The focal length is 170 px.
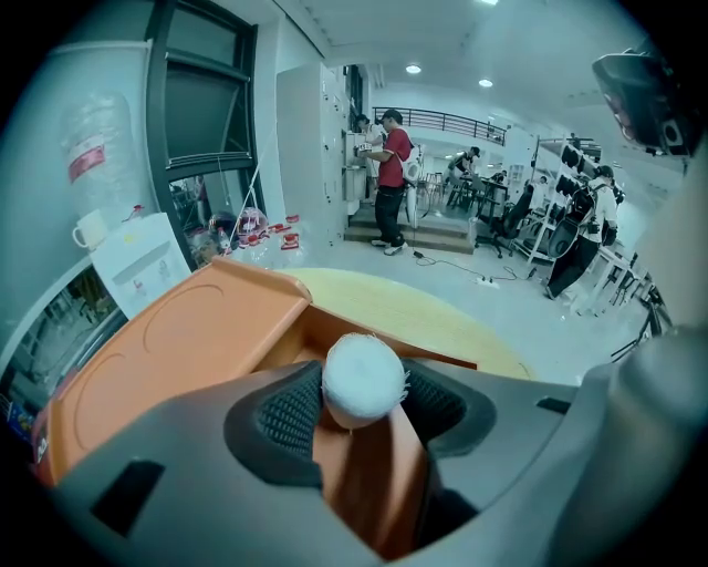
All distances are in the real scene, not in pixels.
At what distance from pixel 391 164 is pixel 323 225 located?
2.843 feet

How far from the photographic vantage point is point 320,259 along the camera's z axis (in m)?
1.75

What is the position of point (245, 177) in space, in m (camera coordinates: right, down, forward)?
(-1.072, -1.013, 1.306)

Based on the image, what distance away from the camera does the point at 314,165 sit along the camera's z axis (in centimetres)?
122.5

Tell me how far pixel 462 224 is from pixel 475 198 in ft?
4.64

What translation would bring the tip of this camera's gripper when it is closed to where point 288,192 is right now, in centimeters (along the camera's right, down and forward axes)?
(-63.2, -88.8, 128.4)

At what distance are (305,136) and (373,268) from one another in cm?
133.5

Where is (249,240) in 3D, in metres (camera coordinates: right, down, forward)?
(-0.720, -0.278, 1.016)

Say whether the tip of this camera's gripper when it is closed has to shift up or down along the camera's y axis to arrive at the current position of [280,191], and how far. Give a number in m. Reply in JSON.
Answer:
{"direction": "up", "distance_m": 0.905}

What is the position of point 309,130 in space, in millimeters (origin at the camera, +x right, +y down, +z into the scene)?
(-372, -1227, 1057)

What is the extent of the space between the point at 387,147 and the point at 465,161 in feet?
8.88

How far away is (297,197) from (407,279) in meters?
1.28

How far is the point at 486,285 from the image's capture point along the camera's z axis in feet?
4.75

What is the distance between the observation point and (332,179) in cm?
148.1

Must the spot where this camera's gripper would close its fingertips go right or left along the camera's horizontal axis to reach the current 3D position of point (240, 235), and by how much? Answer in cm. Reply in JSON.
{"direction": "left", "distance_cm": 94.5}

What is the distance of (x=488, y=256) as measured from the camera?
1940 mm

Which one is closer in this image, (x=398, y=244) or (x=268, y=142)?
(x=268, y=142)

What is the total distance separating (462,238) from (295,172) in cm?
226.7

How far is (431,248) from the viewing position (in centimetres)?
201.8

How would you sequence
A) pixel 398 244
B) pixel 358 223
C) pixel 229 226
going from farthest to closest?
pixel 358 223, pixel 398 244, pixel 229 226

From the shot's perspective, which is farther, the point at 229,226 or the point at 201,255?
the point at 229,226

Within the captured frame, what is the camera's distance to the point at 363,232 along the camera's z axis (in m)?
2.20

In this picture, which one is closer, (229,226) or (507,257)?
(229,226)

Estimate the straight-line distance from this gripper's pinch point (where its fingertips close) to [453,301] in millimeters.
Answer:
1436

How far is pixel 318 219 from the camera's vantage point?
1.51m

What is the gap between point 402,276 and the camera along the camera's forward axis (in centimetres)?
155.9

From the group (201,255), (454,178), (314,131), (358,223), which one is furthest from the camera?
(454,178)
